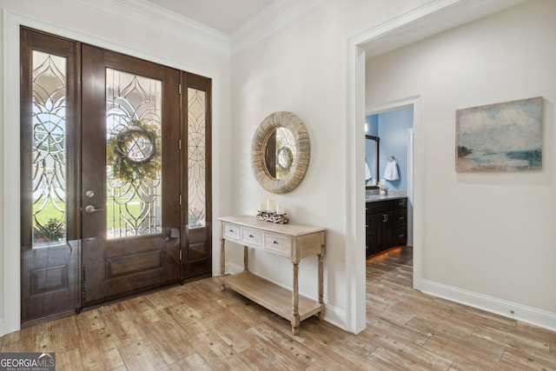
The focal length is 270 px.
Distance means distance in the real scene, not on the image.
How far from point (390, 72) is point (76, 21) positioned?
3.28 m

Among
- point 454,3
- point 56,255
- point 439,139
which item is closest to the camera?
point 454,3

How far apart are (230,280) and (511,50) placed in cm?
343

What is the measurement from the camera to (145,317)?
2.39 meters

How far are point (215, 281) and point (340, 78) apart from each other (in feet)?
8.53

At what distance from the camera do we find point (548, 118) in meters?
2.21

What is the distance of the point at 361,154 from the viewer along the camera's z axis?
2172 mm

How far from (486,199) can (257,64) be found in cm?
274

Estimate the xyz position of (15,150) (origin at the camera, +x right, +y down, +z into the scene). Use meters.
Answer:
(-2.10, -0.28, 2.15)

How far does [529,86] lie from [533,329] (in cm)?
201

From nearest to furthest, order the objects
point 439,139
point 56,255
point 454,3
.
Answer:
1. point 454,3
2. point 56,255
3. point 439,139

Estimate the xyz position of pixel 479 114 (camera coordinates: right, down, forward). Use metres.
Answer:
(1.91, -0.68, 2.55)

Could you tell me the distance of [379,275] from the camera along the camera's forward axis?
3.39 meters

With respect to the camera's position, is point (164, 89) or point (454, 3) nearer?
point (454, 3)

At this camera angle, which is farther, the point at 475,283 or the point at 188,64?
the point at 188,64

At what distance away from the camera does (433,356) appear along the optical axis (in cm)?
184

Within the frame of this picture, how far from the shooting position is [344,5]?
2.21 m

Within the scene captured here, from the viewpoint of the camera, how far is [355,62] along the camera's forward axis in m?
2.12

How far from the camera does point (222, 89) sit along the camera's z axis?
11.3ft

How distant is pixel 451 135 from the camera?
9.06ft

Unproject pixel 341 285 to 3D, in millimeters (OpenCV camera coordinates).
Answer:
(529, 827, 2225)

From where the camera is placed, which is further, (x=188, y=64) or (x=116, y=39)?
(x=188, y=64)

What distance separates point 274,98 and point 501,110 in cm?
211
